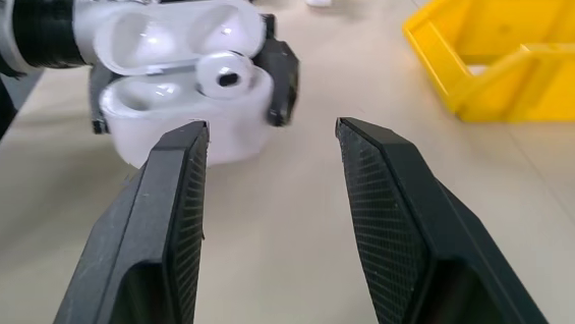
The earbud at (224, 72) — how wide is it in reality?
2.0cm

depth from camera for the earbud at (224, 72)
14.3cm

